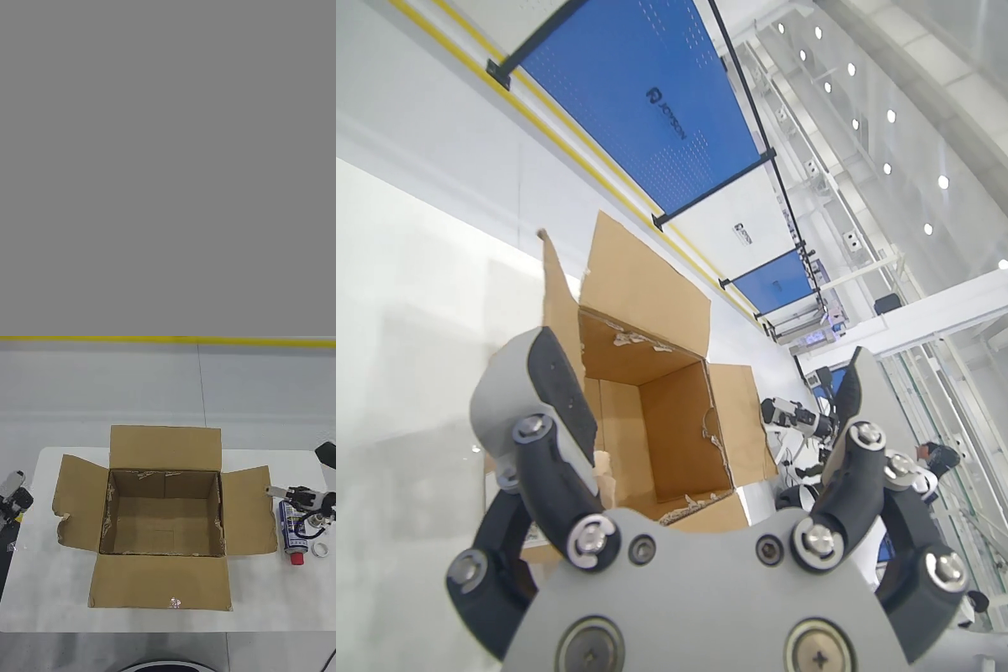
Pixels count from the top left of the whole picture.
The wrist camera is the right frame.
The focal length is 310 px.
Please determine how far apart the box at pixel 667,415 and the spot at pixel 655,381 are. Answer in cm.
The actual distance between the box at pixel 667,415 and the spot at pixel 655,381 is close to 7.4 cm.
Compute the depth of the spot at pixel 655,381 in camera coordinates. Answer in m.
In this image, the depth of the spot at pixel 655,381 is roughly 0.622 m.
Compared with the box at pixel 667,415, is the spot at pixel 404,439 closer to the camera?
yes
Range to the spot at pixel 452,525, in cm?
Seen from the camera, the spot at pixel 452,525 lies at a depth of 31.1 cm.
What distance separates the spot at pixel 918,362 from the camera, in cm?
The spot at pixel 918,362 lies at roughly 635.3 cm from the camera.
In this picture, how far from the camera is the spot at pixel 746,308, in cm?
The camera sees the spot at pixel 746,308 at a depth of 437.6 cm.
